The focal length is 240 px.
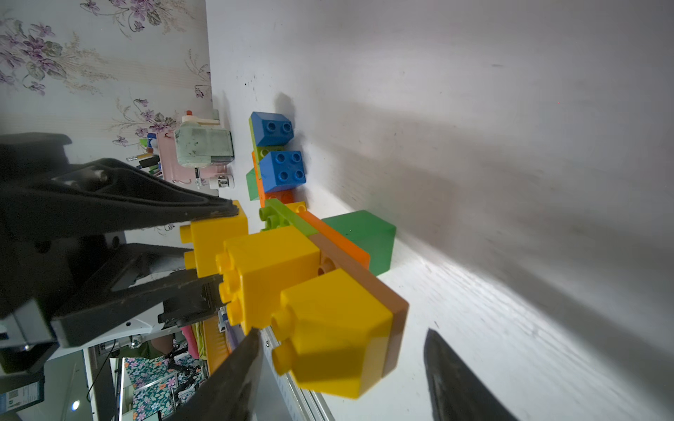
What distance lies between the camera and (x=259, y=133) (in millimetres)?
234

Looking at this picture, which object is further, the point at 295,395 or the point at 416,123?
the point at 295,395

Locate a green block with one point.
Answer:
[364,237]

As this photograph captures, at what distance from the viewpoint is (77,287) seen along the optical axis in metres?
0.123

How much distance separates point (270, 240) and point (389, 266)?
0.085 metres

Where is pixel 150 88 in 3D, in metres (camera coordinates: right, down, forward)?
(-0.428, -0.257, 0.538)

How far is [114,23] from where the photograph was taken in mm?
475

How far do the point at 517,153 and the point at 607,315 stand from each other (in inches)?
2.42

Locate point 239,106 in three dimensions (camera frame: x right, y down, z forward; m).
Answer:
(-0.150, -0.148, 0.364)

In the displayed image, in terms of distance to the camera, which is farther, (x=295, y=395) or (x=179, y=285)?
(x=295, y=395)

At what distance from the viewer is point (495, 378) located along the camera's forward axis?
117mm

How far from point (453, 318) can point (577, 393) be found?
50 mm

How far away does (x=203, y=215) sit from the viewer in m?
0.135

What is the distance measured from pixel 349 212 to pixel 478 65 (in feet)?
0.381

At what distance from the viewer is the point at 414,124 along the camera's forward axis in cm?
13.0

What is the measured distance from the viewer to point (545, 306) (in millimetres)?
97

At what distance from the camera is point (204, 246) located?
132 millimetres

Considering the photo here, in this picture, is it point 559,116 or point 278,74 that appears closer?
point 559,116
